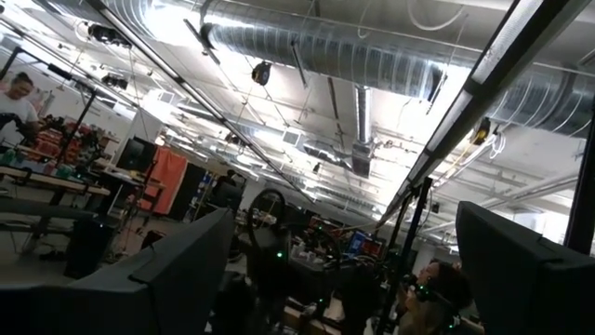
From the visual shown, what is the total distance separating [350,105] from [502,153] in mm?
2082

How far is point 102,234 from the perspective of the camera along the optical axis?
10.341 feet

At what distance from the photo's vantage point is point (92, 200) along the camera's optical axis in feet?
11.76

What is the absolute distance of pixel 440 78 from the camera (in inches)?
90.33

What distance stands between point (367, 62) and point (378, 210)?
3.77 metres

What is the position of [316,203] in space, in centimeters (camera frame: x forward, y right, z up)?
(588.6, 33.6, -64.8)

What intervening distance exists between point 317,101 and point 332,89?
0.55 m

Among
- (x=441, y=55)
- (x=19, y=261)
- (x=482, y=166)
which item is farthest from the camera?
(x=482, y=166)

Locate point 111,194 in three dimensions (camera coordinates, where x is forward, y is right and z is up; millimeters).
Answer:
(3784, -2385, -303)

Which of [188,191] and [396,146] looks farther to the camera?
[188,191]

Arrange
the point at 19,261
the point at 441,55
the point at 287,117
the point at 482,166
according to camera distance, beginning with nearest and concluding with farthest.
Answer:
the point at 441,55 → the point at 19,261 → the point at 482,166 → the point at 287,117

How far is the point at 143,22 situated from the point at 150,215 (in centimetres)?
350.2

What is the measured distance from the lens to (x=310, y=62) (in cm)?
266.9

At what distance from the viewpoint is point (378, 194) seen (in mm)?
5781

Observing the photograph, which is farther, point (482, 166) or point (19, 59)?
point (482, 166)

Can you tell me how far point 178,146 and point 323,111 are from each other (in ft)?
10.06

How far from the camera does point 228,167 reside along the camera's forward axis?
19.631 feet

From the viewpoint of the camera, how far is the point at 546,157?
3.54 meters

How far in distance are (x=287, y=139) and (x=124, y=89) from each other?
310.5cm

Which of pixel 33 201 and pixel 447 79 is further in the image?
pixel 33 201

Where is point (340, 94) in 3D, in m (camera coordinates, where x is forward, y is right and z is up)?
(4.059, 0.558, 1.019)

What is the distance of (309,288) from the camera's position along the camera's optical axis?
0.49 metres

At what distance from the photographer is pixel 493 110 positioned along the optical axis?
7.724 ft
